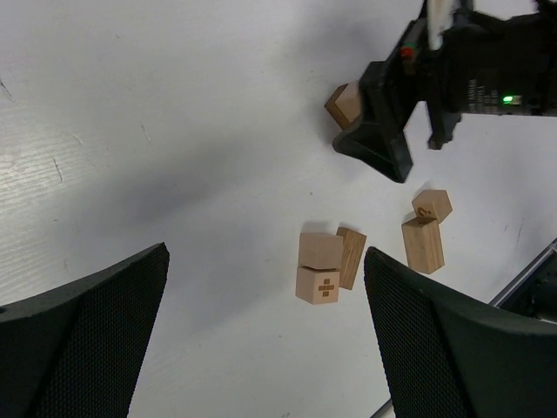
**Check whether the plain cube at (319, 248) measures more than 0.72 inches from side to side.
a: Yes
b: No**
a

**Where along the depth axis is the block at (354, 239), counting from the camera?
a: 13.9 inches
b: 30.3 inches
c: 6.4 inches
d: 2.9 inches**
a

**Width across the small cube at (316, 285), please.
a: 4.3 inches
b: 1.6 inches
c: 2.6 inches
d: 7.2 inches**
b

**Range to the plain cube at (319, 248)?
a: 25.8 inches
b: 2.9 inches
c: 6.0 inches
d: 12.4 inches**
d

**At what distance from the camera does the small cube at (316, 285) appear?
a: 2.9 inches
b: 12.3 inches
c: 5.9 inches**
b

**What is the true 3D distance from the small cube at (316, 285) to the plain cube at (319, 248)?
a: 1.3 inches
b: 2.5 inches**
a

